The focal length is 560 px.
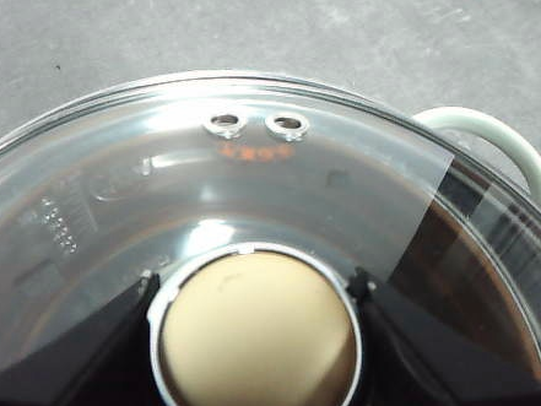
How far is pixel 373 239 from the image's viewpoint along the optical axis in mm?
194

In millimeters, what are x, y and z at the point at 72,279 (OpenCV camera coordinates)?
(-65, 25, 183)

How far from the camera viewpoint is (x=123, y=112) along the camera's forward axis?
0.624 ft

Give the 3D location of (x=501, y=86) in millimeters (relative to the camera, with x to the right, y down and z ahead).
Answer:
(169, -86, 410)

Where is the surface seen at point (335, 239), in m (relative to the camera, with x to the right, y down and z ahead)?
(0.023, 0.013, 0.195)

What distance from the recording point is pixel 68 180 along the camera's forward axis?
181mm

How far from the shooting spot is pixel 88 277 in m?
0.184

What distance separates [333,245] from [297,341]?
0.090 metres

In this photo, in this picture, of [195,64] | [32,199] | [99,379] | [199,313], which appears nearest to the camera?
[99,379]

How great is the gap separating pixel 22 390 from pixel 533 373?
149 mm

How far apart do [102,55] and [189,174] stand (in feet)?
0.796

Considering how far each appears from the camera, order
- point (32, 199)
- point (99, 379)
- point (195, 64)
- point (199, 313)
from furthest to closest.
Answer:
point (195, 64) → point (32, 199) → point (199, 313) → point (99, 379)

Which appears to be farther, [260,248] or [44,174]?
[44,174]

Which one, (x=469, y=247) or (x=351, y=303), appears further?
(x=469, y=247)

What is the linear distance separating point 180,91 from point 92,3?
0.266 meters

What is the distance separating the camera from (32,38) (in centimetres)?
39.5

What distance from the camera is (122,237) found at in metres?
0.187

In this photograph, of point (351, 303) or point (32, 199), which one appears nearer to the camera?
point (351, 303)

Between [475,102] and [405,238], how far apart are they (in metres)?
0.247

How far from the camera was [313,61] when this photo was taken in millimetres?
407

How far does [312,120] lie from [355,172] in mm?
23

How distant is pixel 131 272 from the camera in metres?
0.185

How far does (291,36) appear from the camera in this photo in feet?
1.368
